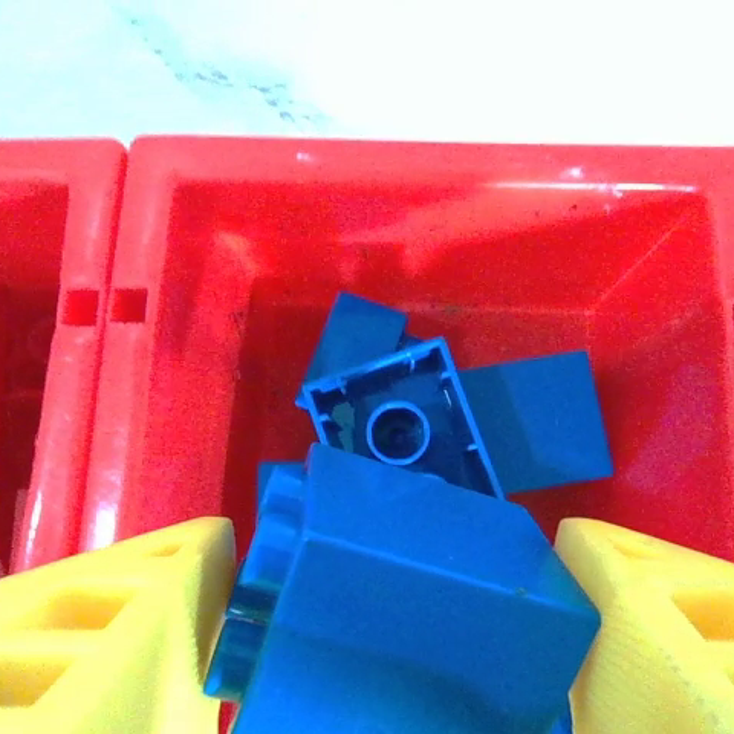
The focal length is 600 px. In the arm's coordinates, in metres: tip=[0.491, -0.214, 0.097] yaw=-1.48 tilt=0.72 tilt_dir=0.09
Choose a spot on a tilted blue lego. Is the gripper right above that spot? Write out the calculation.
Tilted blue lego: pixel (409, 598)
Where the gripper would land: (396, 550)
Error right in the picture ≈ 0.002 m
Error up in the picture ≈ -0.003 m
Picture right, in the arm's axes = (cos(yaw), sin(yaw)) = (cos(-1.48), sin(-1.48)) = (0.091, -0.996)
Picture up, in the arm's axes = (-sin(yaw), cos(yaw)) = (0.996, 0.091)
Move = error right × picture right + error up × picture up = 0.002 × (0.091, -0.996) + (-0.003) × (0.996, 0.091) = (-0.003, -0.002) m
New position = tip + move = (0.491, -0.214) + (-0.003, -0.002) = (0.488, -0.216) m
Distance to move = √((-0.003)² + (-0.002)²) = 0.004 m
Lined up (within 0.02 m)? 0.004 < 0.02, so yes
